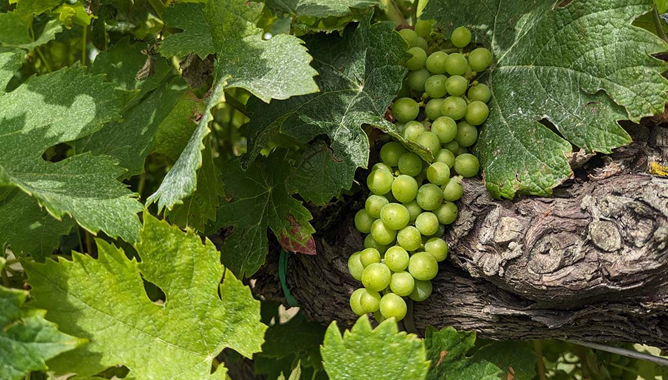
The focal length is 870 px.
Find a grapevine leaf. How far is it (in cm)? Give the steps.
Location: (146, 320)
Edges: (34, 296), (258, 318)
Span in pixels = √((258 − 34)² + (318 − 296)²) = 225 px
True span ≈ 11.5 cm
Distance = focal length × true span / span in pixels = 870 × 11.5 / 225 = 44.5 cm
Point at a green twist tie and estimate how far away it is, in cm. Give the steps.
Location: (282, 277)
Edges: (281, 248), (289, 305)
Span in pixels = √((289 − 281)² + (305 − 248)²) = 58 px
True span ≈ 3.6 cm
Distance = focal length × true span / span in pixels = 870 × 3.6 / 58 = 54.0 cm
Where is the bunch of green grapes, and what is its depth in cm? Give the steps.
Location: (420, 182)
Edges: (378, 320), (460, 29)
Span in pixels = √((460 − 378)² + (320 − 29)²) = 302 px
True span ≈ 16.5 cm
Distance = focal length × true span / span in pixels = 870 × 16.5 / 302 = 47.5 cm
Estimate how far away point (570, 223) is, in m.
0.434
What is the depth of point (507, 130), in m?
0.472
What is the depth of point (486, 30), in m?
0.495
